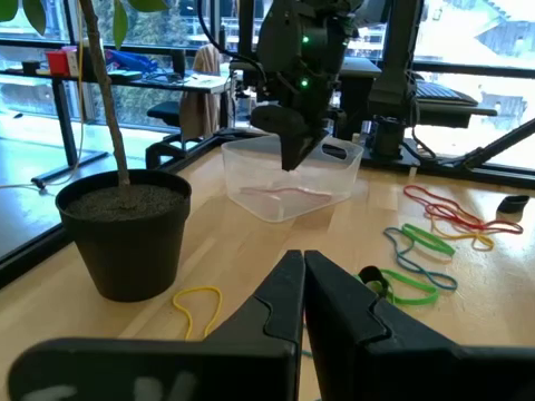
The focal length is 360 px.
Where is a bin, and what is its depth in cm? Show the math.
Location: (288, 183)
Edges: (224, 178), (356, 178)
Size in the image = 356 - 224 = 132 px
Actual size ~ 20.5 cm
Distance = focal length * actual size / size in the image = 360 * 20.5 / 132 = 55.9 cm
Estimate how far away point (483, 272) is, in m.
0.414
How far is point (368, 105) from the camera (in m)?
0.680
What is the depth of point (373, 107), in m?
0.678
